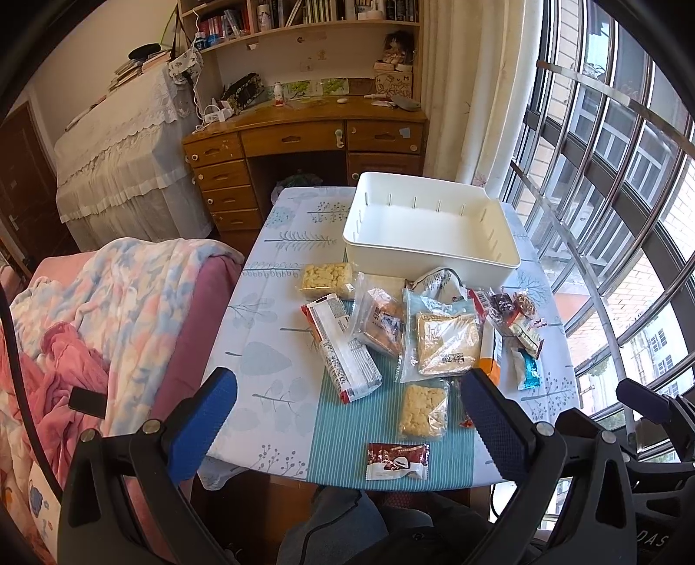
Please tell me the depth of point (120, 245) as seen from the camera.

Approx. 31.4 inches

which is deeper point (372, 91) or point (225, 457)

Point (372, 91)

Which is further into the scene, point (350, 76) or point (402, 357)?

Point (350, 76)

how far away is point (387, 166) from the camera in this shot

Approx. 44.5 inches

Could you estimate how far point (558, 237) is from the camera?

Approx. 21.2 inches

